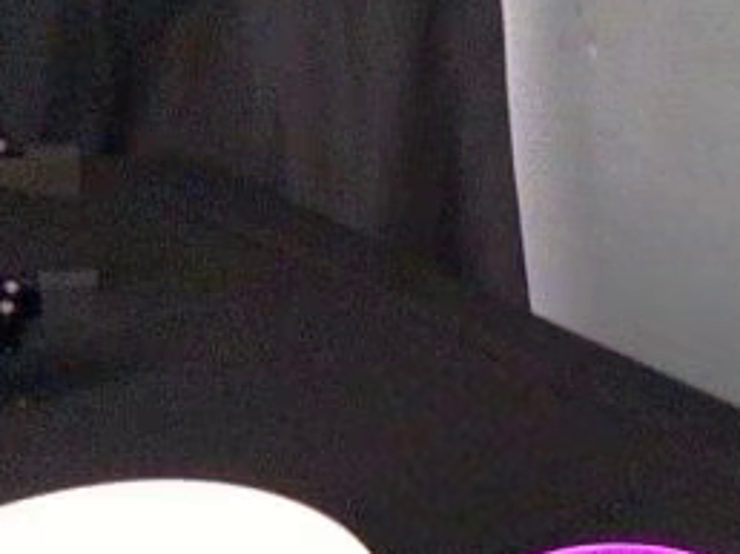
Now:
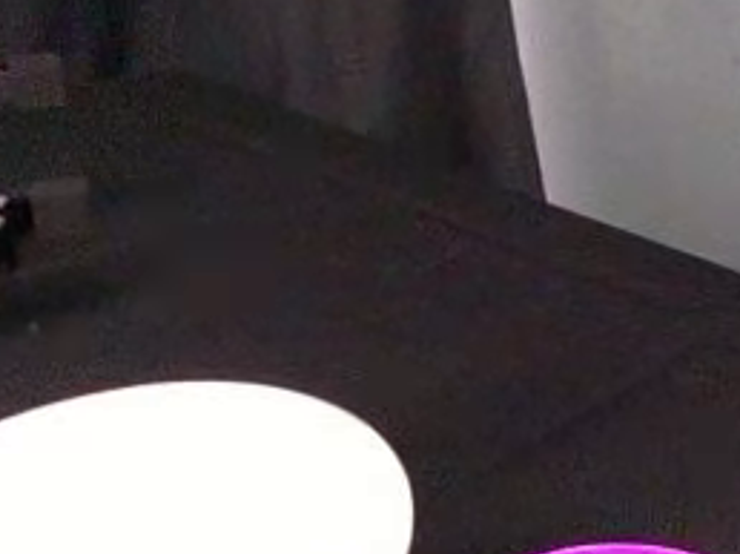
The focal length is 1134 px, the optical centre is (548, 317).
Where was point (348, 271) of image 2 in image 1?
[336, 368]
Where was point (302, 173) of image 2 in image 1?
[297, 267]
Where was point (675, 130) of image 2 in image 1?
[660, 244]
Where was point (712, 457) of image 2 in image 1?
out of view
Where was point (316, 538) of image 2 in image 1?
out of view
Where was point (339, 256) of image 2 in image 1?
[328, 353]
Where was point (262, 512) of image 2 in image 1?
out of view
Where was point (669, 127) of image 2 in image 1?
[655, 241]
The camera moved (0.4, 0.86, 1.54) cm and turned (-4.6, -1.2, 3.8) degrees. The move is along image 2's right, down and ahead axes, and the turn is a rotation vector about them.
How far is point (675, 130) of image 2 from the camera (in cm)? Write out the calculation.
Match in image 1: (660, 244)
Lens distortion: small
Without the rotation = (660, 244) rotated by (4.6, 1.2, -3.8) degrees = (677, 144)
Disparity in y = 144 - 130 = 14 px
Pixels from centre = 144 - 317 = -173 px
Depth = (focal length * move down - pixels from centre * move ahead) / disparity = (1134 * 0.86 - (-173) * 1.54) / 14 = (975.24 - (-266.42)) / 14 = 1241.66 / 14 = 88.7 cm
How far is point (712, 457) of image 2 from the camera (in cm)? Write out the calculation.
Match in image 1: out of view, so can't triangulate
Estimated depth: about 38.3 cm
